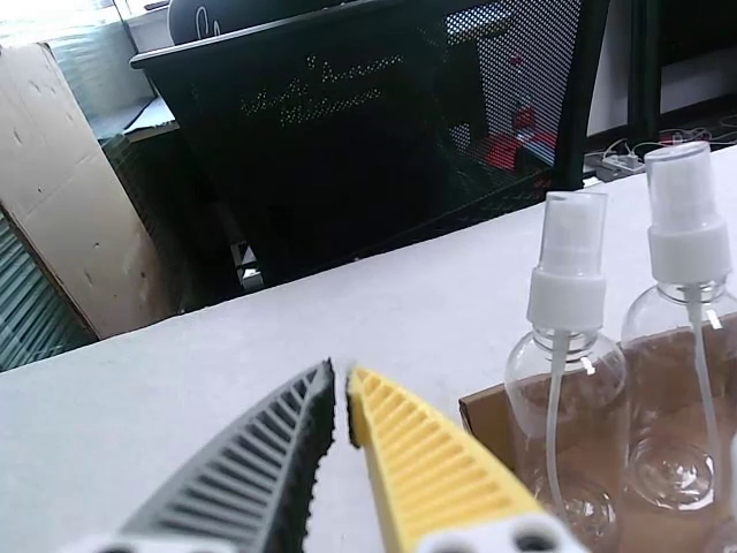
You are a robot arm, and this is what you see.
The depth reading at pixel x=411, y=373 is 33.7 cm.
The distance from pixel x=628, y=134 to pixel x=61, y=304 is 207.0 cm.
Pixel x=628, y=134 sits 210.8 cm from the camera.
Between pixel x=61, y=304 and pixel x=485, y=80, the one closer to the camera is pixel x=485, y=80.
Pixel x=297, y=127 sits 58.1 cm from the camera.
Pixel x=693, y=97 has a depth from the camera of 207.7 cm.
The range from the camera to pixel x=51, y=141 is 113.5 cm.
